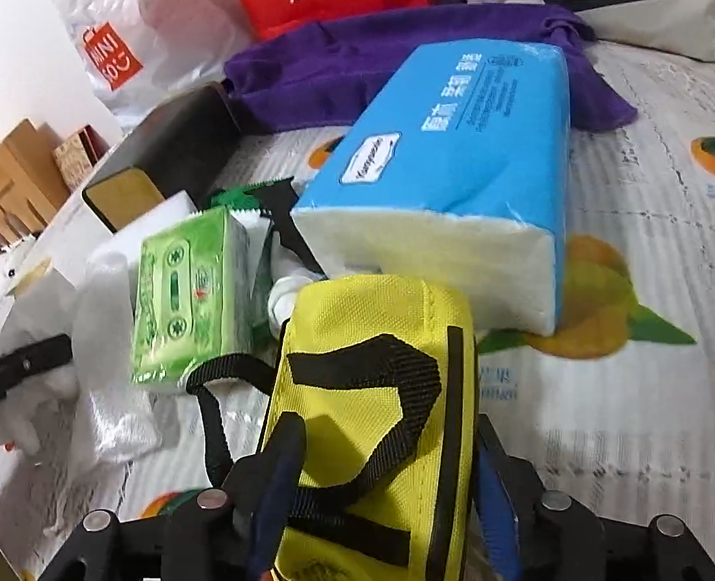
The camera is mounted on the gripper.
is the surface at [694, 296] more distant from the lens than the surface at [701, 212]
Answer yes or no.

No

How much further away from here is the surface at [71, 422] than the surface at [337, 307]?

About 2.4 in

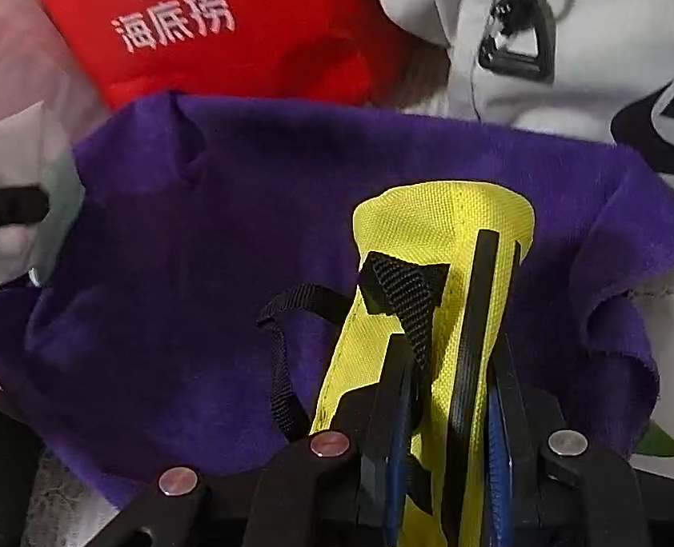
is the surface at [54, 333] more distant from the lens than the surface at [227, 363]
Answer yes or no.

Yes

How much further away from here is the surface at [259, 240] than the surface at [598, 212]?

About 3.0 in

